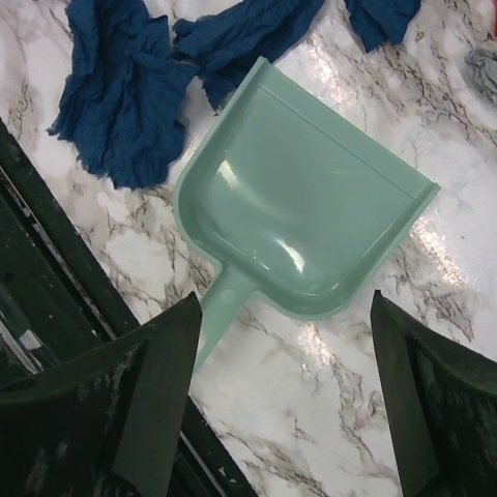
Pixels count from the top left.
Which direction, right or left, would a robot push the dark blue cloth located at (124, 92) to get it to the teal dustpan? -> right
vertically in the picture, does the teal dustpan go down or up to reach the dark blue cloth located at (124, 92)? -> up
